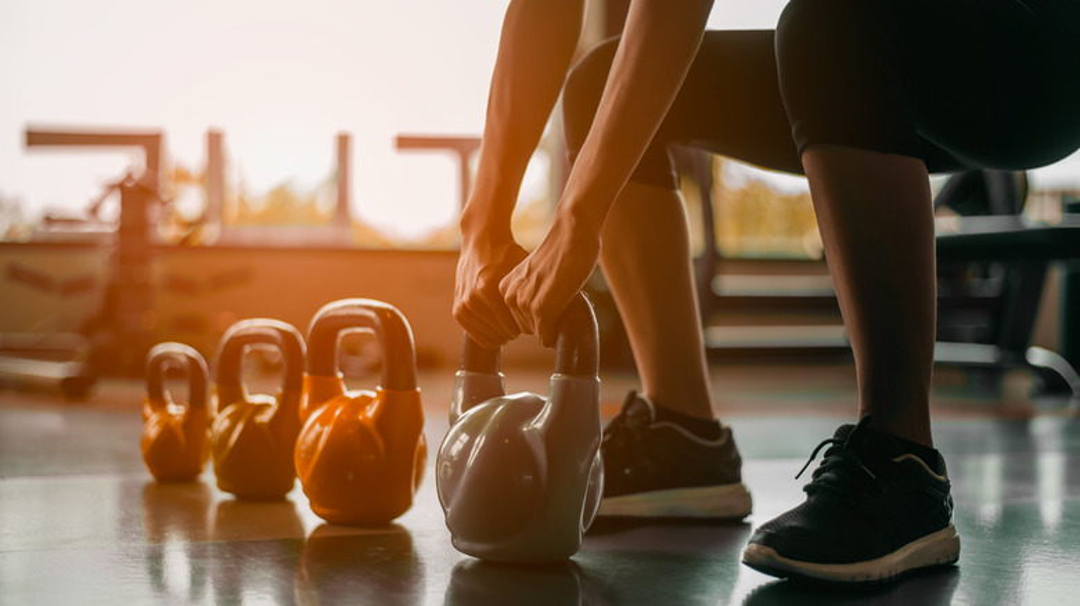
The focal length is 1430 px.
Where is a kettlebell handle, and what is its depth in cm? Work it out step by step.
Position in the image: (565, 346)
Opposite edges: (461, 364), (598, 335)
Size in the image = √((598 − 461)² + (364 − 335)²) = 140 px
Real size ≈ 14.3 cm
Distance = focal length × real size / size in the image = 1430 × 14.3 / 140 = 146.1 cm
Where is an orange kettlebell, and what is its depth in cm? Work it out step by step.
Position in the image: (360, 424)
Opposite edges: (360, 299), (360, 523)
Size in the image = 523 − 299 = 224 px
Real size ≈ 26.9 cm
Distance = focal length × real size / size in the image = 1430 × 26.9 / 224 = 171.7 cm
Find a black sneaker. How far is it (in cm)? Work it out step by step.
Position in the image: (861, 516)
Opposite edges: (742, 555), (947, 486)
Size in the image = √((947 − 742)² + (555 − 486)²) = 216 px
Real size ≈ 22.6 cm
Distance = focal length × real size / size in the image = 1430 × 22.6 / 216 = 149.6 cm
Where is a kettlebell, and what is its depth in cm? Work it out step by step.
Position in the image: (524, 451)
Opposite edges: (493, 559), (579, 294)
Size in the image = √((579 − 493)² + (559 − 294)²) = 279 px
Real size ≈ 28.8 cm
Distance = focal length × real size / size in the image = 1430 × 28.8 / 279 = 147.6 cm
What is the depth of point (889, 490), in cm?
150.1
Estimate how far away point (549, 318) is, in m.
1.449
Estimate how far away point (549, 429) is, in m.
1.461
